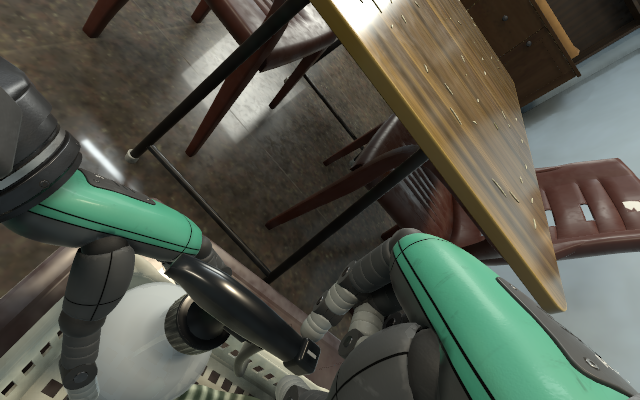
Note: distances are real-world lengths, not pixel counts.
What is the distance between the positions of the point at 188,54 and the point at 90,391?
4.210 feet

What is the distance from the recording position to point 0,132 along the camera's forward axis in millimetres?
78

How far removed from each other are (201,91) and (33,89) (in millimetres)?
570

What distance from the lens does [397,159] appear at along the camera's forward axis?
79.5 centimetres

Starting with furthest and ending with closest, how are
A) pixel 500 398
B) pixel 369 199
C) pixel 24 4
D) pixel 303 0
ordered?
pixel 24 4, pixel 369 199, pixel 303 0, pixel 500 398

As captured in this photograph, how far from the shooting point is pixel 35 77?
838mm

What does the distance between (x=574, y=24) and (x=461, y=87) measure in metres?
2.62

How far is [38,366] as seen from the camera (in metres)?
0.25

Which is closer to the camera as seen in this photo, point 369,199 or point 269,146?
point 369,199

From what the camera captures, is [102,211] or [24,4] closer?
[102,211]

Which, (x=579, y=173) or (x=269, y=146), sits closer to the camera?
(x=579, y=173)

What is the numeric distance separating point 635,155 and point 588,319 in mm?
930

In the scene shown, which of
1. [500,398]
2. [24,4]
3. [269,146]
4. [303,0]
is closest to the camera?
[500,398]

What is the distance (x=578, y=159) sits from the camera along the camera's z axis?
176.9cm

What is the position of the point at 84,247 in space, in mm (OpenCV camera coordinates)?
(-124, 25, 174)

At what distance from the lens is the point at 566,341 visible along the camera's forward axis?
0.08 metres

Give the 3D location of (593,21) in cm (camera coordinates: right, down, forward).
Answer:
(192.4, -125.6, 233.3)

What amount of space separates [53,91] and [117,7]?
294mm

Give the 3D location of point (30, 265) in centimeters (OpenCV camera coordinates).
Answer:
(-58.8, 13.3, 67.3)

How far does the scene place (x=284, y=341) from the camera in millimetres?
167

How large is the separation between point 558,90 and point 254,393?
3188 millimetres

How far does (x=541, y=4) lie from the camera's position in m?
2.10

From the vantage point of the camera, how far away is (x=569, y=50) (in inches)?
84.83
